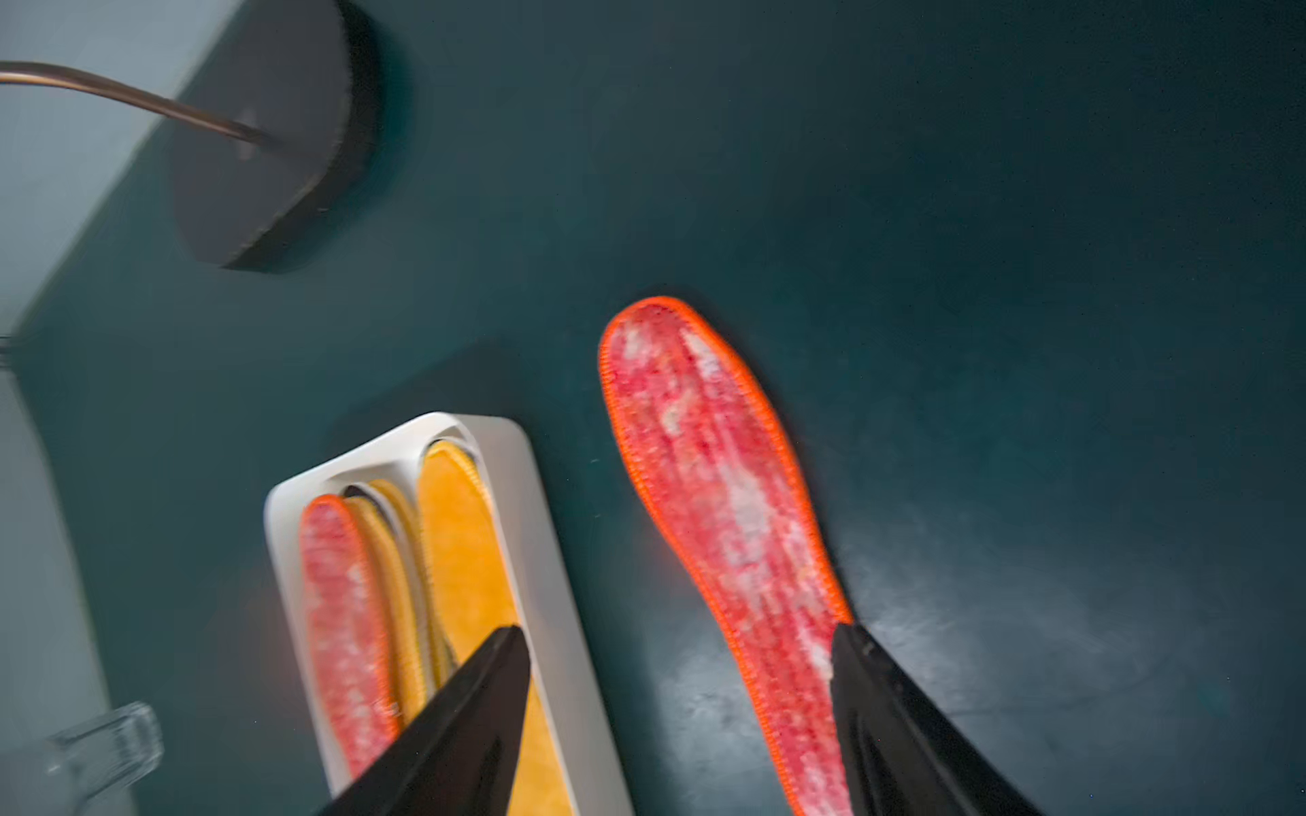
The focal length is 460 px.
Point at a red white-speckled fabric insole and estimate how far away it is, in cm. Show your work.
Position in the image: (696, 426)
Opposite edges: (695, 581), (815, 523)
Apparent span = √((815 - 695)² + (581 - 523)²) = 133 px
Actual span ≈ 6.0 cm
Depth = focal length × actual span / apparent span = 460 × 6.0 / 133 = 20.8 cm
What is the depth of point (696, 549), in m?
0.208
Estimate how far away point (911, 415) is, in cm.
17.6
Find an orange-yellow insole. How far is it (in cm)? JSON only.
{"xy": [469, 585], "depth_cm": 23.0}
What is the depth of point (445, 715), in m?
0.069
